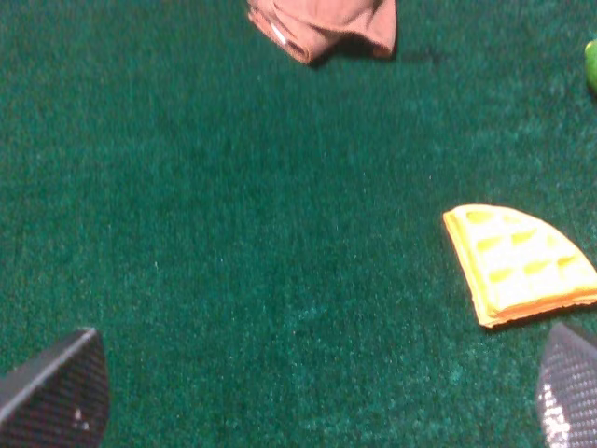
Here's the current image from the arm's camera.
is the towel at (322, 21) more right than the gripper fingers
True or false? True.
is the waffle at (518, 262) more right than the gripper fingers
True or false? True.
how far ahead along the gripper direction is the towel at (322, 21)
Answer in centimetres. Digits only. 39.3
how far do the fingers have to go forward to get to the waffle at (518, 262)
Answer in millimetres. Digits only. 233
